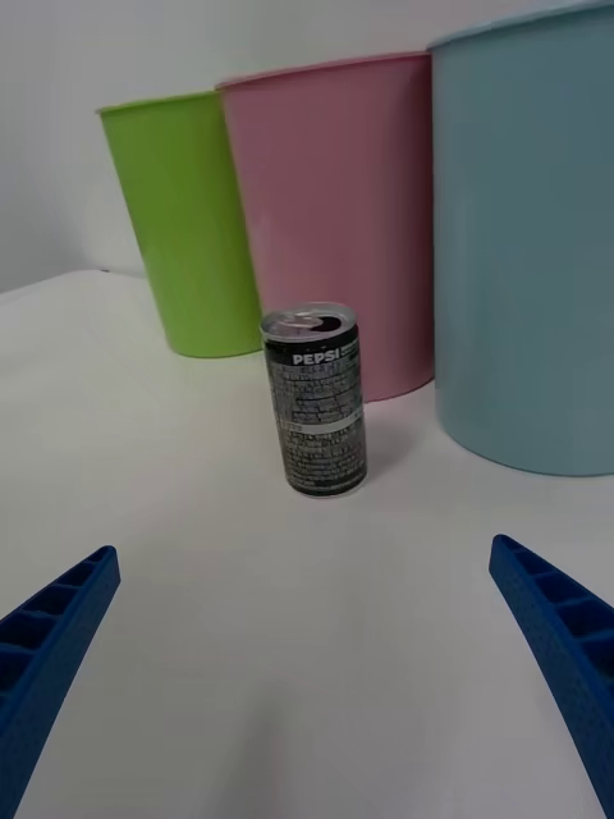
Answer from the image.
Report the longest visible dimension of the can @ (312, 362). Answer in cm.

Roughly 11.2 cm.

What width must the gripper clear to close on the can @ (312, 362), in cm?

I'd estimate 4.9 cm.

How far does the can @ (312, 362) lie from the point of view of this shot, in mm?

254 mm or so.

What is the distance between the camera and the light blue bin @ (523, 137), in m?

Roughly 0.218 m.

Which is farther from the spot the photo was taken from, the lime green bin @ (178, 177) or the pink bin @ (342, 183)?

The lime green bin is further.

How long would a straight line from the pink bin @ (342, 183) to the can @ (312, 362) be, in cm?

Roughly 13.0 cm in a straight line.

